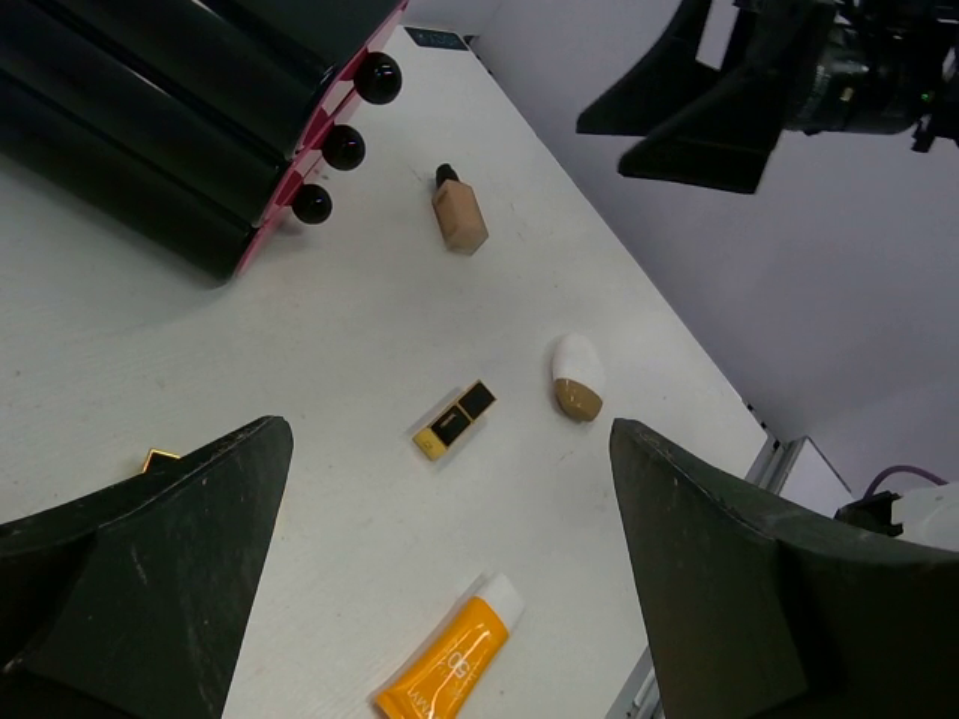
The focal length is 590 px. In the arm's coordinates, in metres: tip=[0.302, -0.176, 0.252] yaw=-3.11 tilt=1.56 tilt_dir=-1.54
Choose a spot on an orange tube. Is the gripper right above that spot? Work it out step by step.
Orange tube: pixel (430, 689)
Where the gripper would land: (214, 633)
Offset right in the picture ≈ 0.124 m
Offset up in the picture ≈ -0.016 m
Picture right, in the arm's axes = (cos(yaw), sin(yaw)) = (cos(-3.11), sin(-3.11)) = (-1.000, -0.032)
Picture up, in the arm's axes = (-sin(yaw), cos(yaw)) = (0.032, -1.000)
Move = offset right * picture right + offset up * picture up = 0.124 * (-1.000, -0.032) + (-0.016) * (0.032, -1.000) = (-0.125, 0.012) m
New position = tip + move = (0.302, -0.176) + (-0.125, 0.012) = (0.177, -0.164) m
Length of the move = sqrt((-0.125)^2 + 0.012^2) = 0.126 m
Lined up (within 0.02 m)? 0.126 >= 0.02, so no
